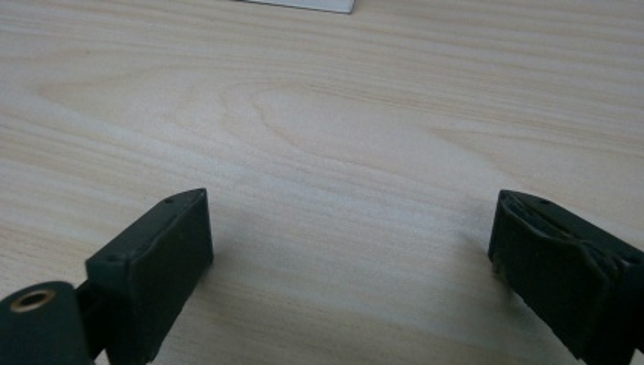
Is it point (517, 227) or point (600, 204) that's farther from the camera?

point (600, 204)

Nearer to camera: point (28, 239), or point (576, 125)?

point (28, 239)

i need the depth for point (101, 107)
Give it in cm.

13.0

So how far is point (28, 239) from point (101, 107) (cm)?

5.5

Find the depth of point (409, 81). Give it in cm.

13.6

